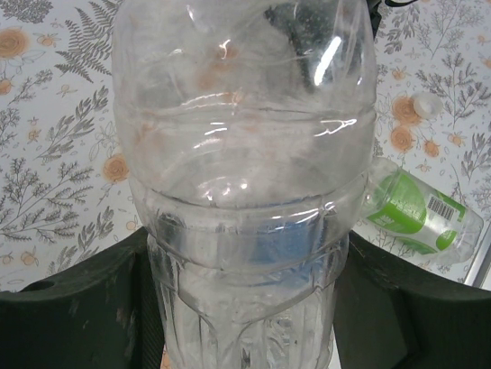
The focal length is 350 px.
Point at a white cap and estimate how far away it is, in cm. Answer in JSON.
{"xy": [427, 105], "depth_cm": 44.6}
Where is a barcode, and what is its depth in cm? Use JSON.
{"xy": [435, 206], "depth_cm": 34.1}
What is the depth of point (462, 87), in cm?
46.3
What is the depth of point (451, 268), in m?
0.385
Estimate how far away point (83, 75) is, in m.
0.406
